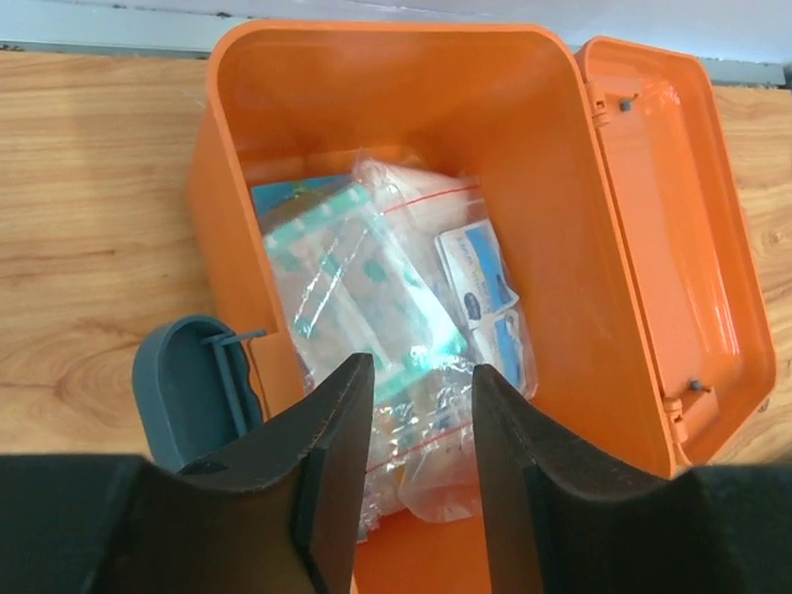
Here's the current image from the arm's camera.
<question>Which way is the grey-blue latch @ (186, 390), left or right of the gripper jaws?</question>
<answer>left</answer>
